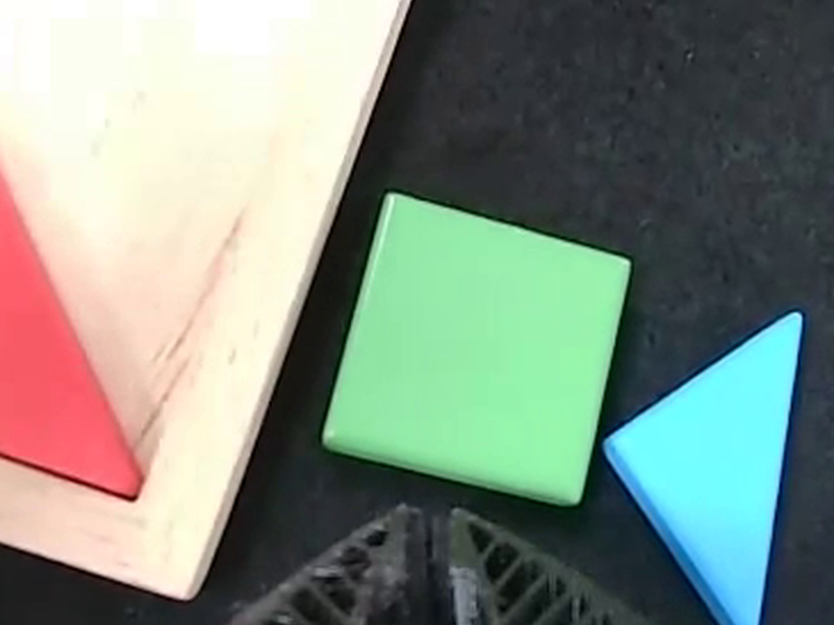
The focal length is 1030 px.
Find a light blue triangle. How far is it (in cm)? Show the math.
Location: (718, 475)
Edges: (607, 456), (781, 481)
Span in pixels = √((781 − 607)² + (481 − 456)²) = 176 px
True span ≈ 2.5 cm
Distance from the camera = focal length × true span ÷ span in pixels = 1030 × 2.5 ÷ 176 = 14.6 cm
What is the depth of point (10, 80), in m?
0.15
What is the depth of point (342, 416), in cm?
14.1
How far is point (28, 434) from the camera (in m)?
0.14
